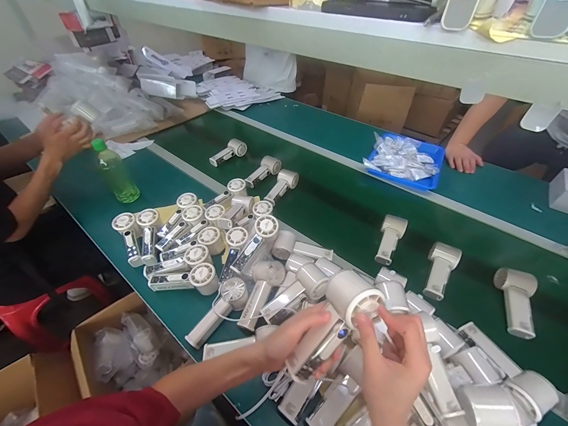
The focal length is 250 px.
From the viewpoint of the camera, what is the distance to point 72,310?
115.3cm

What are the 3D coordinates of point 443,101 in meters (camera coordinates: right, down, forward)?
(1.475, -1.033, 2.284)

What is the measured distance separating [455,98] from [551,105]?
2.49 metres

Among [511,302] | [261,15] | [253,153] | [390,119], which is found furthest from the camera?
[390,119]

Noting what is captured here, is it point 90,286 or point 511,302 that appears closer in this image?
point 511,302

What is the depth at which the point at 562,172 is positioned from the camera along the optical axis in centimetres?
85.1

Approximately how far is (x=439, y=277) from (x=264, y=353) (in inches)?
19.07

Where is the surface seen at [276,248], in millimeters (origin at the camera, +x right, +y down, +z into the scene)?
(-18, 91, 627)

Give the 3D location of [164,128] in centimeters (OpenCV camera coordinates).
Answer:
(-57.9, -41.1, 119.6)

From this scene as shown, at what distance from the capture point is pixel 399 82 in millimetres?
1957

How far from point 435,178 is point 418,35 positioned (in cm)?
69.8

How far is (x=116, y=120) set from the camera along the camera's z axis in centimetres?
107.1

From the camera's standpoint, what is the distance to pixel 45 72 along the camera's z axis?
124.6cm

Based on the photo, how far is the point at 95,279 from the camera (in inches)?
45.28

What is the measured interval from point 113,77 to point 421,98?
2456mm

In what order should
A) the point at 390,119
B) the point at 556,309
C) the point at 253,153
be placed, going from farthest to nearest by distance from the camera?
the point at 390,119, the point at 253,153, the point at 556,309

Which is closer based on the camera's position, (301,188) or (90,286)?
(301,188)

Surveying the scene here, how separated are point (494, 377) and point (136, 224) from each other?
0.84 m

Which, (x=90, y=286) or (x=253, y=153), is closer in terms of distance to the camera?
(x=90, y=286)

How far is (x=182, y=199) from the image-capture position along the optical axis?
0.72 m

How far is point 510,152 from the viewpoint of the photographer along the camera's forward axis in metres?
1.35

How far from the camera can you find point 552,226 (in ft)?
2.60

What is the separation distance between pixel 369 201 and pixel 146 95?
116.4 centimetres
